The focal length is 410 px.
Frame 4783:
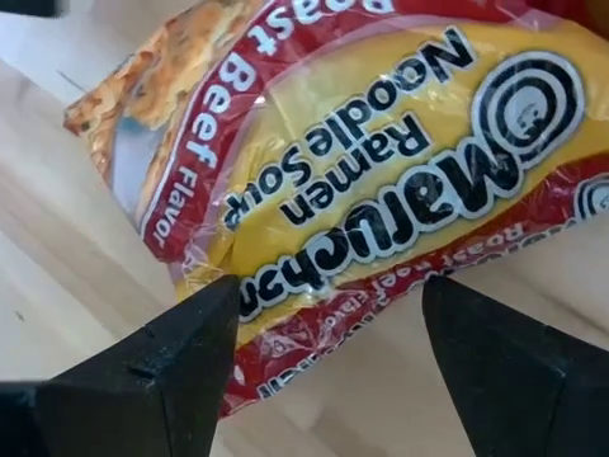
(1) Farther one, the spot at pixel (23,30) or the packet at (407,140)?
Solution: The spot at pixel (23,30)
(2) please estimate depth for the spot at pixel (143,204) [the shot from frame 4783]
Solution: 11.0 cm
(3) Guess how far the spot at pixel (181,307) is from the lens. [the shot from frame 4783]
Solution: 8.2 cm
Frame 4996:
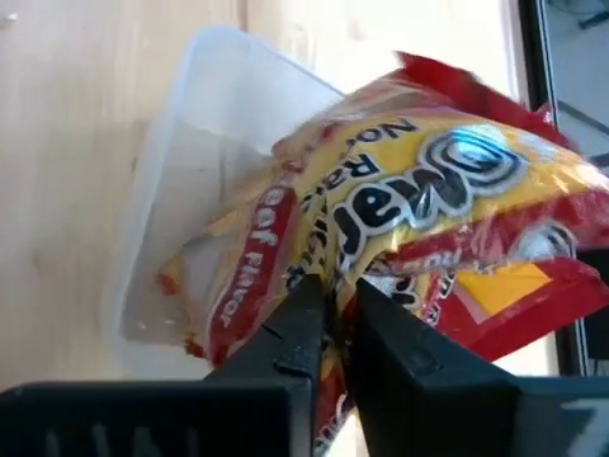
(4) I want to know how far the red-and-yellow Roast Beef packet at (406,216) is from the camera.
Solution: 9.2 cm
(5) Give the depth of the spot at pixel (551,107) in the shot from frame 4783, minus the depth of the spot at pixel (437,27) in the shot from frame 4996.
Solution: -26.8 cm
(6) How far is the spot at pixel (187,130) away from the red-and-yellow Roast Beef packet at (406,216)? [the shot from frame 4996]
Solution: 14.5 cm
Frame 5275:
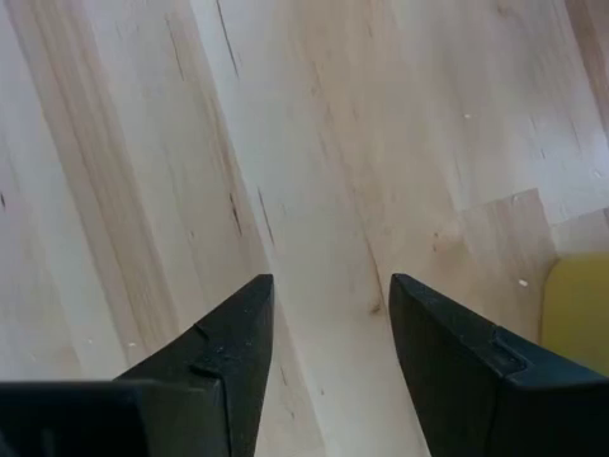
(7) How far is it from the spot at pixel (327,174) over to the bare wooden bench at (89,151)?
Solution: 10.3 cm
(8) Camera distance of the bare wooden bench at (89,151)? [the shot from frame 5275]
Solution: 17.4 cm
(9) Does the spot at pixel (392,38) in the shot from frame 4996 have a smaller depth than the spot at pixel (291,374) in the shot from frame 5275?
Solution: No
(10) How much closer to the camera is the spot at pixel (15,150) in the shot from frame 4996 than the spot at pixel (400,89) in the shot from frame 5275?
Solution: 3.1 cm
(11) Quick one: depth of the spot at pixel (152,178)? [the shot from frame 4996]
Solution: 19.0 cm
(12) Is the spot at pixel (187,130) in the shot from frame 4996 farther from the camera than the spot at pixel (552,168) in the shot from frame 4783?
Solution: Yes
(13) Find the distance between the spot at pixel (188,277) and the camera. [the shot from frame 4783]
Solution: 10.7 cm
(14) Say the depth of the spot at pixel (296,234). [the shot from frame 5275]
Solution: 18.3 cm
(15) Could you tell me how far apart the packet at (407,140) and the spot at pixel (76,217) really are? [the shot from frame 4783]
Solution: 16.8 cm
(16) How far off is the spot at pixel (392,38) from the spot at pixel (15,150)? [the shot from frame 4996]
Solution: 26.3 cm
